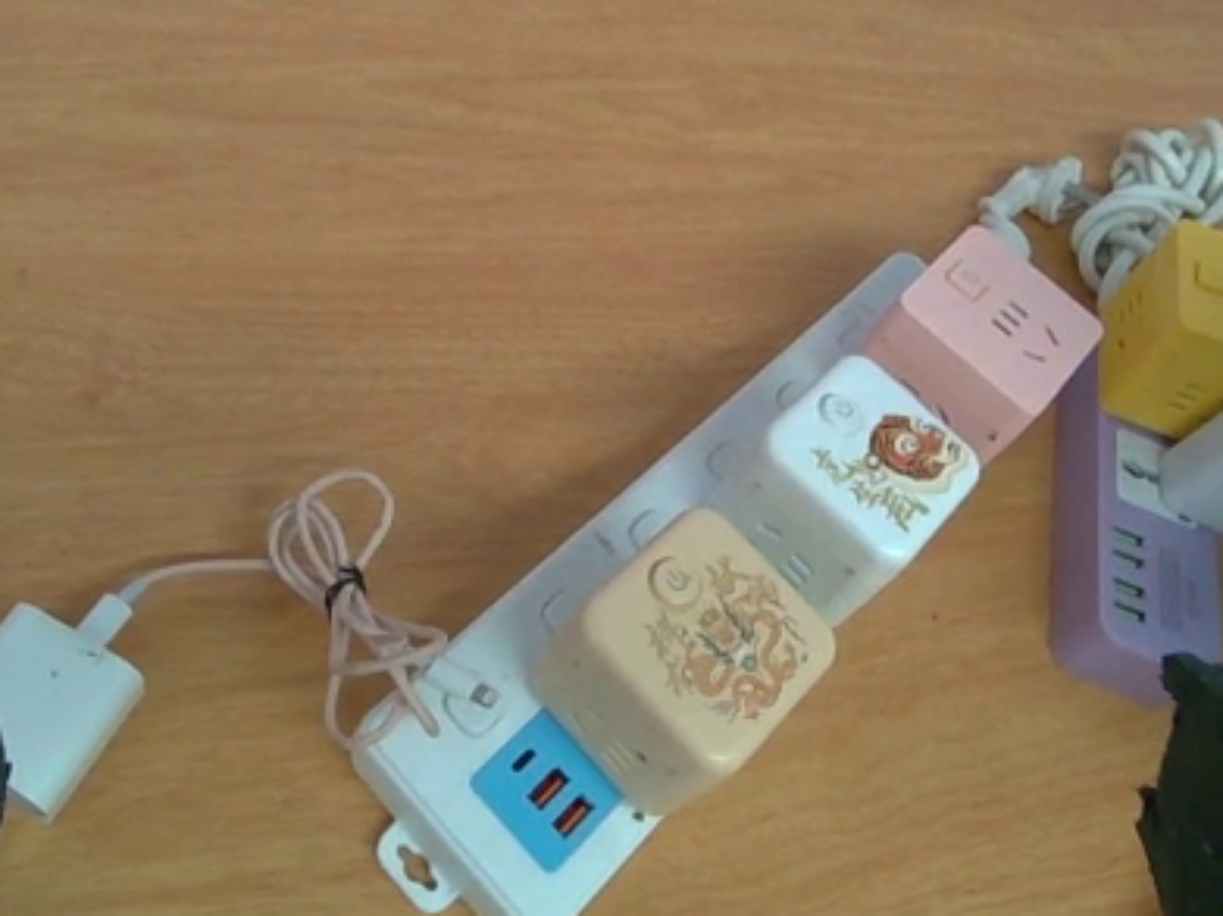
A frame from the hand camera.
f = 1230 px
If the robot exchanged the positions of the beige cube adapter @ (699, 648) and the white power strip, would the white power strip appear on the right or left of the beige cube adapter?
right
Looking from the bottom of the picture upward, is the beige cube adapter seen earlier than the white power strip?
no
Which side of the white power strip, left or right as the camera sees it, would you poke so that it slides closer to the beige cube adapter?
left
